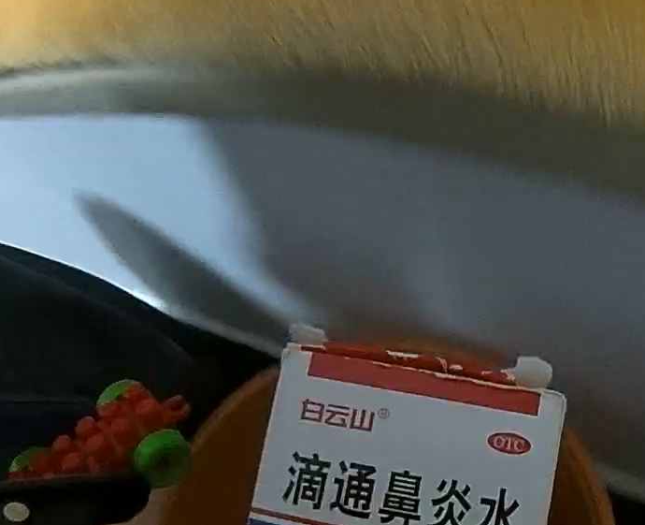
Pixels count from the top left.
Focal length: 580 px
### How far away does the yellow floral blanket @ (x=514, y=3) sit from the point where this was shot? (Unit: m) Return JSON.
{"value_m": 0.102}

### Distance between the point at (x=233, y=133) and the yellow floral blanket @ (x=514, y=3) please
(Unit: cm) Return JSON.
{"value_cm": 16.4}

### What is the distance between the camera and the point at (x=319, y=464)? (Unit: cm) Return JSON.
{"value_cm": 9.4}

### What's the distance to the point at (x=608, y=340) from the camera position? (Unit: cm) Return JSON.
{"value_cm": 23.7}

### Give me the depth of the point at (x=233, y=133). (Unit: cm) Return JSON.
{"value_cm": 24.8}

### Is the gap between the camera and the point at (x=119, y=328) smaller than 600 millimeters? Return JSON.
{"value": true}

